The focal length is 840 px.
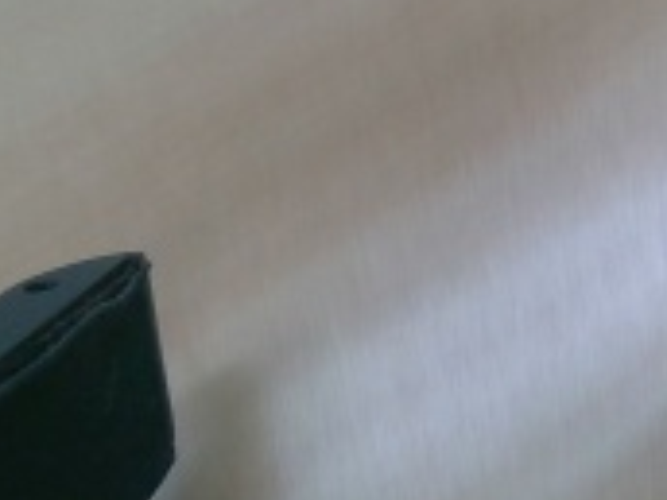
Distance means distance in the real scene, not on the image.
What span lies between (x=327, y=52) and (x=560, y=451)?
70mm

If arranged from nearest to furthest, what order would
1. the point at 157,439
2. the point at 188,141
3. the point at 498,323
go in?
the point at 157,439, the point at 498,323, the point at 188,141

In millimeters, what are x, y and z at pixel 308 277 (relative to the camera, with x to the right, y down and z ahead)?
(-3, 4, 118)

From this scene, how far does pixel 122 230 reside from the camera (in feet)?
0.418

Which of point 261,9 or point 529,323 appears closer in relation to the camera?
point 529,323

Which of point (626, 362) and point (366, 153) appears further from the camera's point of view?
point (366, 153)

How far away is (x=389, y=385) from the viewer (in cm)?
11.0

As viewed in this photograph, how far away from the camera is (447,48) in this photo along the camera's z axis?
0.425ft

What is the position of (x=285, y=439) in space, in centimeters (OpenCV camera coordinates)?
(-0.6, 2.4, 11.0)

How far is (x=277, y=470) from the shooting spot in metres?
0.109

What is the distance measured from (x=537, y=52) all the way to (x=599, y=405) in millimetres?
55

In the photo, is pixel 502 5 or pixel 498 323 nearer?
pixel 498 323

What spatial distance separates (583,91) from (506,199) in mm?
21

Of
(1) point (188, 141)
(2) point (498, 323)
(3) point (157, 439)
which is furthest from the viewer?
(1) point (188, 141)

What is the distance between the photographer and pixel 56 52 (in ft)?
0.468

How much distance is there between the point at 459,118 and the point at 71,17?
6.3 centimetres

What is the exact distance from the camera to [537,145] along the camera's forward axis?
0.120 meters

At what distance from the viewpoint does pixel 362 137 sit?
126 mm

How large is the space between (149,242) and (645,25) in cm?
8.0

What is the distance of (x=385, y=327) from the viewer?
0.371 ft

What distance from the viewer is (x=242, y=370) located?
0.115 metres

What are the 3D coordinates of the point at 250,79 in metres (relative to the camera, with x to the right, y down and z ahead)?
(-0.011, -0.025, 0.134)
